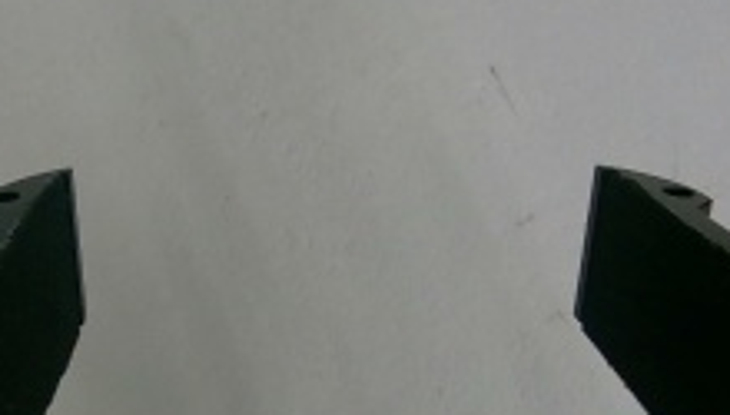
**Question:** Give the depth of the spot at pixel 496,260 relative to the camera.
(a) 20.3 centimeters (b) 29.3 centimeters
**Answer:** (a) 20.3 centimeters

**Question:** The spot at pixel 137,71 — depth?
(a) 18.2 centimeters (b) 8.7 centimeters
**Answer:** (a) 18.2 centimeters

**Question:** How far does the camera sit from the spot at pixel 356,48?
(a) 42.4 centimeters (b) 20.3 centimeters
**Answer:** (b) 20.3 centimeters

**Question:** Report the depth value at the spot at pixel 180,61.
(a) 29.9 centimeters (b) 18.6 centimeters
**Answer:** (b) 18.6 centimeters

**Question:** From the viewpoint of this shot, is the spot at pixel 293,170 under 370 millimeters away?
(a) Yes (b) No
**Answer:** (a) Yes

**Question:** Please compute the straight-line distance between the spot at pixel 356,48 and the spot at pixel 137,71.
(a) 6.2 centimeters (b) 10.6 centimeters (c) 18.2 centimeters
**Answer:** (a) 6.2 centimeters

